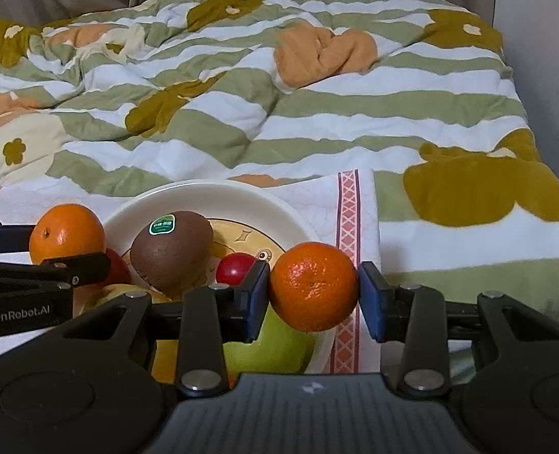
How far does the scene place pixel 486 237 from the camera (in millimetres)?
365

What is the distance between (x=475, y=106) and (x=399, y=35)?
0.915 ft

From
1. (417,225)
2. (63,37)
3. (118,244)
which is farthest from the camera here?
(63,37)

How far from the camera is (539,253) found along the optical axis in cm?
33.5

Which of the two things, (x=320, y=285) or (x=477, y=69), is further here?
(x=477, y=69)

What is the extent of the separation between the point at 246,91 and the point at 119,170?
0.267 m

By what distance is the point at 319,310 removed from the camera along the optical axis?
12.4 cm

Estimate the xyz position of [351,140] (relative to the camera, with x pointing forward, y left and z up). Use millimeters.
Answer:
(592, -115, 139)

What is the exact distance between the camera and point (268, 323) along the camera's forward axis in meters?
0.197

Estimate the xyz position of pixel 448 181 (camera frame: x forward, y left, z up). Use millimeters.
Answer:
(420, -201, 51)

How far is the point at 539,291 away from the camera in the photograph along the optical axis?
0.332 meters

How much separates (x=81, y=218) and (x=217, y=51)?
70.7 cm

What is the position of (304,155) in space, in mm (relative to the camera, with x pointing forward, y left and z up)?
(589, -38, 111)

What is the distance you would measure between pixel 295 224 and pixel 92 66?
855 mm

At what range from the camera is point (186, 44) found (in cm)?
84.5

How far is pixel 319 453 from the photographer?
0.149 feet

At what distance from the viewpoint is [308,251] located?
13.3 centimetres

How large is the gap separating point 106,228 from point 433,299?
0.257 metres

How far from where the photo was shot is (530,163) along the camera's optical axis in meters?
0.397

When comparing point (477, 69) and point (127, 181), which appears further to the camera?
point (477, 69)

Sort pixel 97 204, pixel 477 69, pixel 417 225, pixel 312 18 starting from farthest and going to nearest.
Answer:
pixel 312 18, pixel 477 69, pixel 417 225, pixel 97 204

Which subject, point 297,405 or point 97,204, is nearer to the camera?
point 297,405

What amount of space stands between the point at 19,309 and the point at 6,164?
0.764 m
